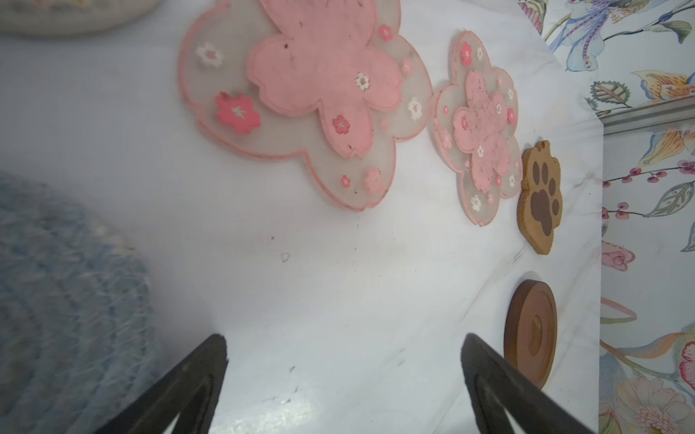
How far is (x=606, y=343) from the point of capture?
0.48 m

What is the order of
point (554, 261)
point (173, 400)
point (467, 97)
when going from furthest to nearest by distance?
point (554, 261) > point (467, 97) > point (173, 400)

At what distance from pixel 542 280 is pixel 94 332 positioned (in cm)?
39.7

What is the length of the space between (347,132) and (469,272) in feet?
0.52

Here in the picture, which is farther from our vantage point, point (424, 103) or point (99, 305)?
point (424, 103)

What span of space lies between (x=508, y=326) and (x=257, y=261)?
0.26 meters

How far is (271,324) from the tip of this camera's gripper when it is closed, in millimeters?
41

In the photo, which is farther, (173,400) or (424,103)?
(424,103)

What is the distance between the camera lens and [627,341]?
0.46m

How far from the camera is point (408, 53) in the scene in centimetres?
16.9

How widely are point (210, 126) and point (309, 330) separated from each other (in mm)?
102

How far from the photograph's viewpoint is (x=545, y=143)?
0.966ft

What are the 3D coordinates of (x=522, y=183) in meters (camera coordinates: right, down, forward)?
(0.197, -0.028, 0.270)

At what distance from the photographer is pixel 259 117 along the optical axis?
11.3cm

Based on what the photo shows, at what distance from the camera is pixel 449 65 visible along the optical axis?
0.20 metres

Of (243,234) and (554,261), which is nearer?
(243,234)

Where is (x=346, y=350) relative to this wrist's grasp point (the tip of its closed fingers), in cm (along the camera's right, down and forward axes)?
(0.2, 2.4, 4.6)

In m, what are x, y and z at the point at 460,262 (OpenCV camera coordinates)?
(0.097, 0.040, 0.203)

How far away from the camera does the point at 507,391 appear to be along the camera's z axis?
7.1cm

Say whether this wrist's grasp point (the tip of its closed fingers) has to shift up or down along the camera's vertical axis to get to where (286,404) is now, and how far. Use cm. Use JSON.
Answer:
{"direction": "down", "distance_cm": 3.8}

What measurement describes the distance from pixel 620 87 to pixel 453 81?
49.3 cm

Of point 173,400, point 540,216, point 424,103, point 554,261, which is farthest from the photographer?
point 554,261

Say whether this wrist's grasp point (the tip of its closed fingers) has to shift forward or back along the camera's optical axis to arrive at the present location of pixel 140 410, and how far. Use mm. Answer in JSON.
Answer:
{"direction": "back", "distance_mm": 33}

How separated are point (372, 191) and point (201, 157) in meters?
0.09

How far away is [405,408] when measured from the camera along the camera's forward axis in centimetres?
16.5

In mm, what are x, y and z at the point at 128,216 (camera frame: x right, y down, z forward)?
(-78, 2, 89)

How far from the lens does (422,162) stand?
6.98 inches
